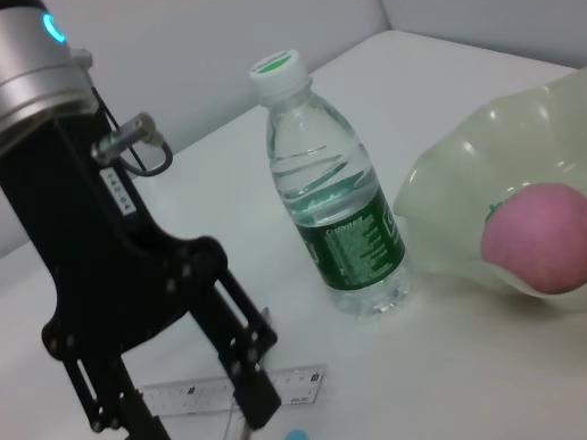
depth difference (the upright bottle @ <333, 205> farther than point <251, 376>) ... 4.3 inches.
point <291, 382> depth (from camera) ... 17.0 inches.
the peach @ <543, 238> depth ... 14.8 inches.
